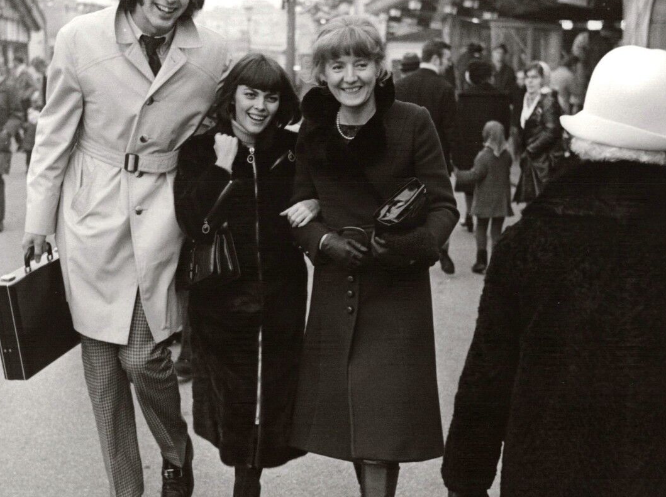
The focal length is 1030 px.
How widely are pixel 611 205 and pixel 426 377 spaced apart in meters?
1.30

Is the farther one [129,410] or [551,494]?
[129,410]

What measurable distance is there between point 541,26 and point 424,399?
14.6 meters

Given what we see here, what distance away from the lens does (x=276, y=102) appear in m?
3.15

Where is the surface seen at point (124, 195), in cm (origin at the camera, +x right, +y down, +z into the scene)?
(-67, -17, 326)

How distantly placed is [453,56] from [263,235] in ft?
56.7

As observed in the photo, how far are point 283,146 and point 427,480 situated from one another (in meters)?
1.61

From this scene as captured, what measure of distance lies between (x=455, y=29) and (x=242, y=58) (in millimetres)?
17384

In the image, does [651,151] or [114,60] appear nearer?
[651,151]

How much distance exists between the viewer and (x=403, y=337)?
3.04 metres

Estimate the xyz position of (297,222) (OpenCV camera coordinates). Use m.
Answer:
(-0.11, -0.08, 3.02)

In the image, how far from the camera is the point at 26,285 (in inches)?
123

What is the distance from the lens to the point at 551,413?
1.94 m

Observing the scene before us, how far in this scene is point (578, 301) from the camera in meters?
1.89

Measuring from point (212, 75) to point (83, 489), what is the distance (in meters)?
1.64

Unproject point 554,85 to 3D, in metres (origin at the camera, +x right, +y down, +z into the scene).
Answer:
(1.46, -1.08, 6.89)

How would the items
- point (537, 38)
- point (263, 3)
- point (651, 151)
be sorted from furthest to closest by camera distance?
point (537, 38) → point (263, 3) → point (651, 151)

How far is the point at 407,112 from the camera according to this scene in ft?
9.97

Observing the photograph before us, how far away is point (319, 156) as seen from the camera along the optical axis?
3017 millimetres

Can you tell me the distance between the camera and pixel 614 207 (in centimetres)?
189

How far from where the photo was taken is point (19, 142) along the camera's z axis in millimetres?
11202

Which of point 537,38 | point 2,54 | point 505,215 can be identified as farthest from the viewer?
point 537,38

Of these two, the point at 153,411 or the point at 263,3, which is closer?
the point at 153,411
